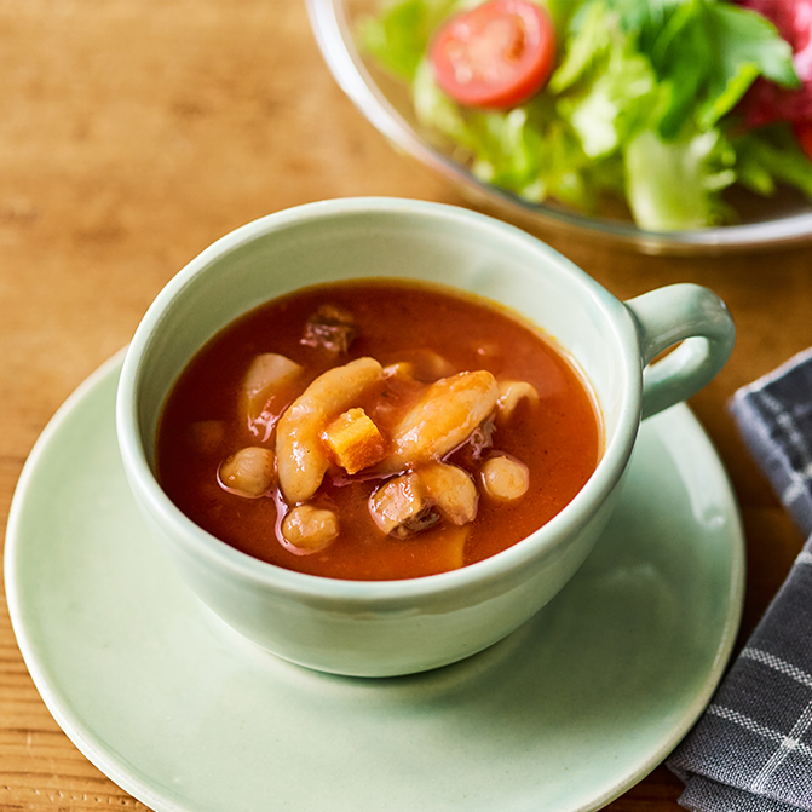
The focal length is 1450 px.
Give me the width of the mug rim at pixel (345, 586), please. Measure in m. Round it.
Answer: It measures about 0.11 m.
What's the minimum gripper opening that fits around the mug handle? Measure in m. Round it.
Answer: Just about 0.02 m.
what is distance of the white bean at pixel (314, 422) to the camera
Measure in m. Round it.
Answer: Close to 0.32 m.
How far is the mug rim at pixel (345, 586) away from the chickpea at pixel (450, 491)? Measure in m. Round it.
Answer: roughly 0.05 m
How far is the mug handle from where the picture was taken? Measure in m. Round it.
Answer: 0.32 m from the camera.
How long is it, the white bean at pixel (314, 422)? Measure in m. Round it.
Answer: Best guess, 0.03 m.
